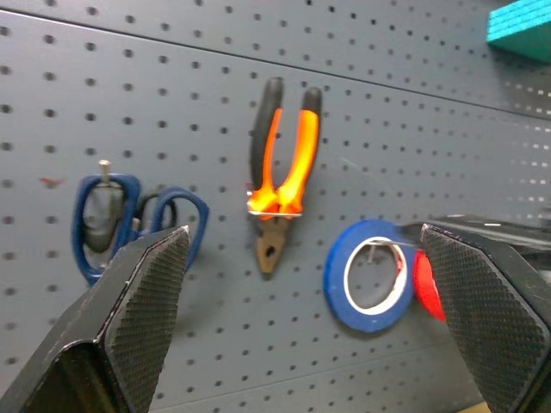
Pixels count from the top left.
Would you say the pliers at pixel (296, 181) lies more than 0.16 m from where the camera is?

yes

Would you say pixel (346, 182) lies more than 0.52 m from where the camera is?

no

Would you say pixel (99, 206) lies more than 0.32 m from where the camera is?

no

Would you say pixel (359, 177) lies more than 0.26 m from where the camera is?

yes

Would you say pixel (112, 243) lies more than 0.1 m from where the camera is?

yes

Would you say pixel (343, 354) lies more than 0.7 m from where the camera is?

no

